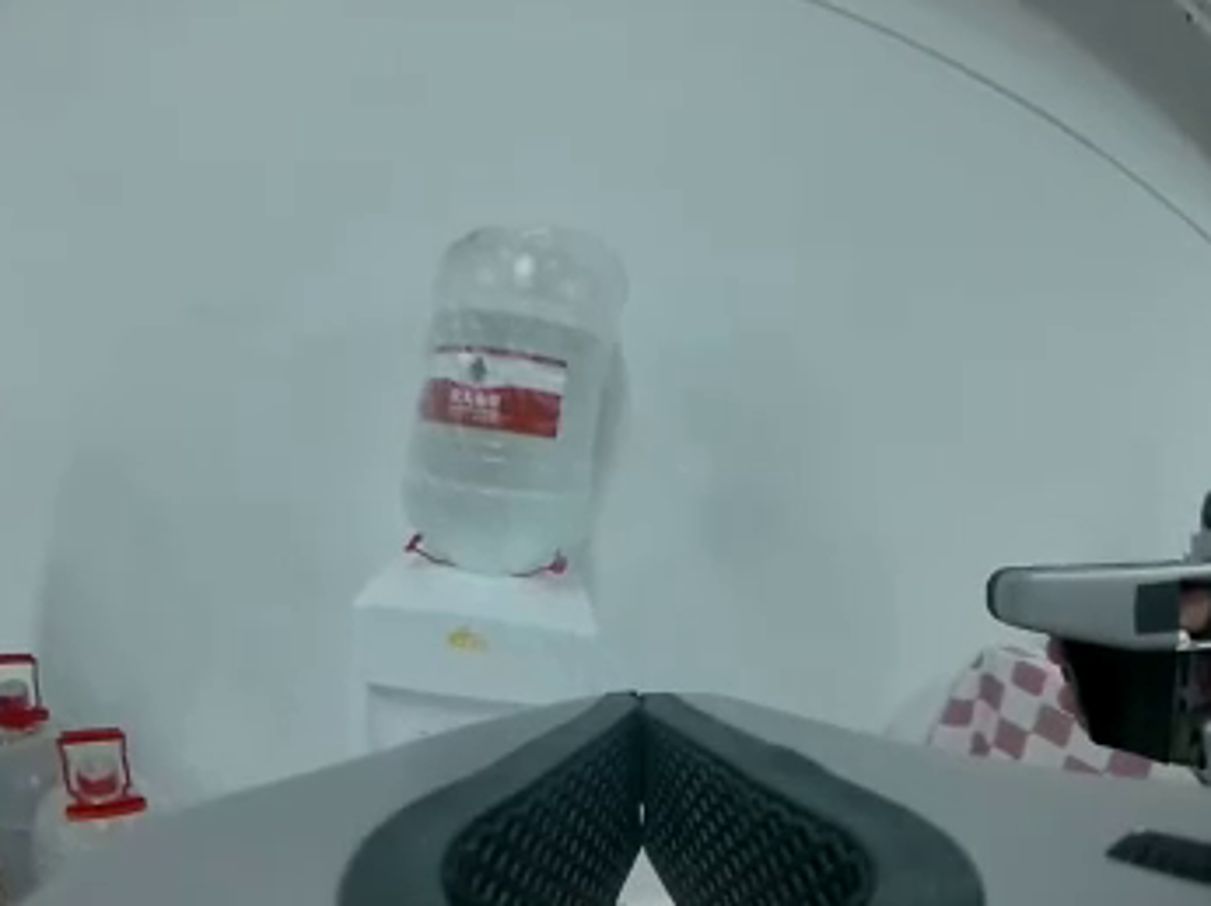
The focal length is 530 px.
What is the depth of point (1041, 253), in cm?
107.9
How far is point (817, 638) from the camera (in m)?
0.975
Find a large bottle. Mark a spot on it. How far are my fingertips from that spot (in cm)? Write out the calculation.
Where the fingertips would meet: pixel (667, 686), depth ≈ 11.0 cm
Large bottle: pixel (530, 306), depth ≈ 62.5 cm
Ahead = object depth - fingertip depth = 62.5 - 11.0 = 51.5 cm
Right of the fingertips ≈ -13.0 cm
Down from the fingertips ≈ -22.2 cm
Total distance = sqrt(ahead^2 + right^2 + down^2) = sqrt(51.5^2 + (-13.0)^2 + (-22.2)^2) = 57.6 cm
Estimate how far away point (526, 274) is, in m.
0.623
